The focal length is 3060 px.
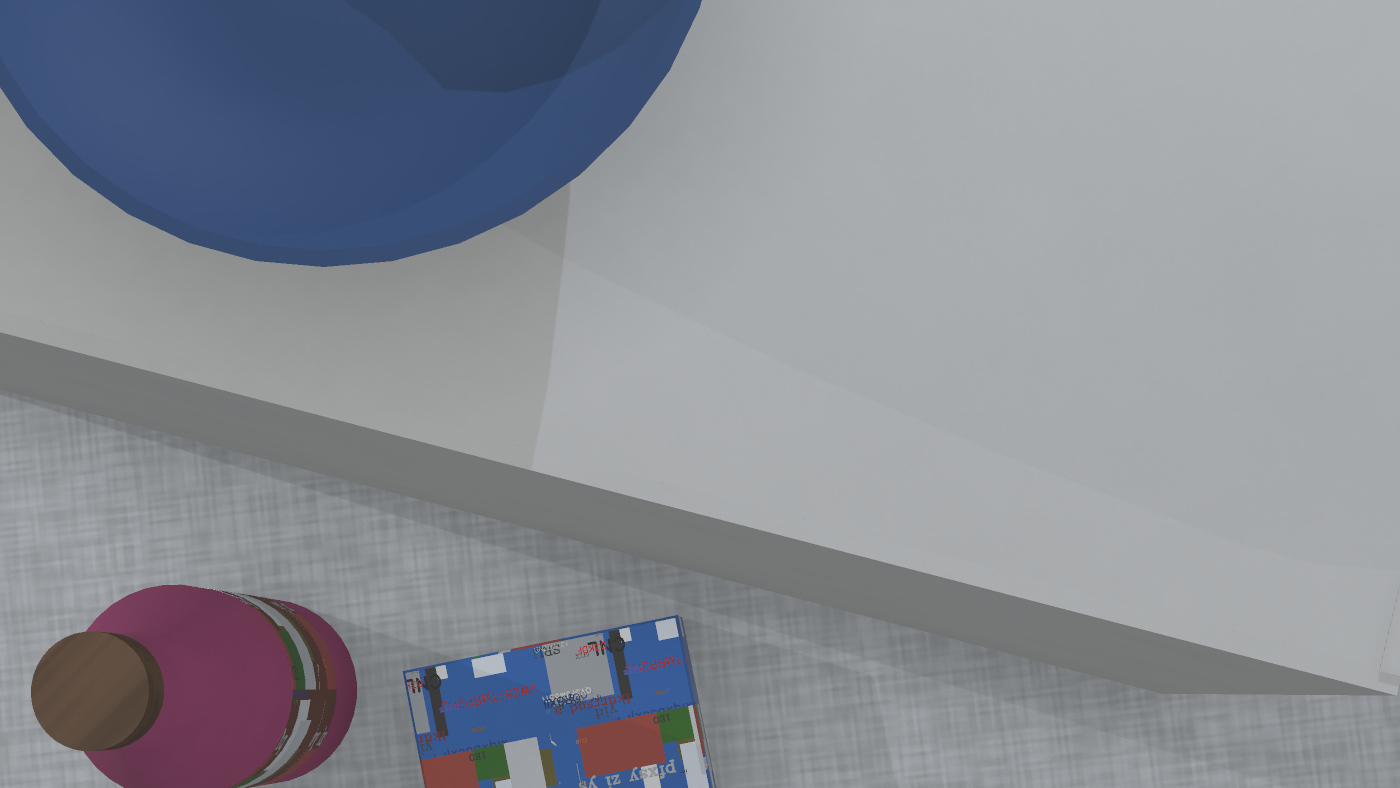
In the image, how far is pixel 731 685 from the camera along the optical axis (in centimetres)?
99.1

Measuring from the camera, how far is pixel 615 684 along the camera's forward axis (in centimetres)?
96.3

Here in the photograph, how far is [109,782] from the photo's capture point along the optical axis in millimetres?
998

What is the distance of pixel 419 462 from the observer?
677mm

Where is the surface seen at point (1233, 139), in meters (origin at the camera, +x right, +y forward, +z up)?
(0.099, 0.570, 0.047)

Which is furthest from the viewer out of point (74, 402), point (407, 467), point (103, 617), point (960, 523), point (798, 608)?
point (798, 608)

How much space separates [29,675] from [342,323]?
0.466 metres

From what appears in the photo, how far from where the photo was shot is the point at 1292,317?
0.566m

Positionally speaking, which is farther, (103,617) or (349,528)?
(349,528)

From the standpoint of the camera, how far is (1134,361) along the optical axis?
566 mm

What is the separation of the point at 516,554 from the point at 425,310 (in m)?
0.430

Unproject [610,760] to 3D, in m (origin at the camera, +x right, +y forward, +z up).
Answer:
(-0.028, 0.961, -0.115)

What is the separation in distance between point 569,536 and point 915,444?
0.413m

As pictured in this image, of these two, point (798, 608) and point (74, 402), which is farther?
point (798, 608)

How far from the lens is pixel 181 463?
1.007 meters

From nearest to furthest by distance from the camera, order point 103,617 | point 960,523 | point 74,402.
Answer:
point 960,523, point 103,617, point 74,402

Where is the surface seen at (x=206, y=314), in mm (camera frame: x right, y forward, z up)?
(-93, 576, 15)

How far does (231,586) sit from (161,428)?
0.066 meters

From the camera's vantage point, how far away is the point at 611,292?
57.3cm

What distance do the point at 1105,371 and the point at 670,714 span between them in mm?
417

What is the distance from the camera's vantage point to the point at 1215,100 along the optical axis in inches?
22.46

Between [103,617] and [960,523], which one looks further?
[103,617]

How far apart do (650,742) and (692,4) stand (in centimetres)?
45.0
